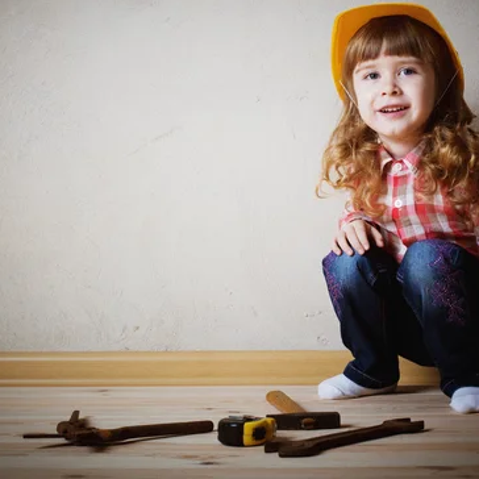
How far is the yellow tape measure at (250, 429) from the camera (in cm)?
99.6
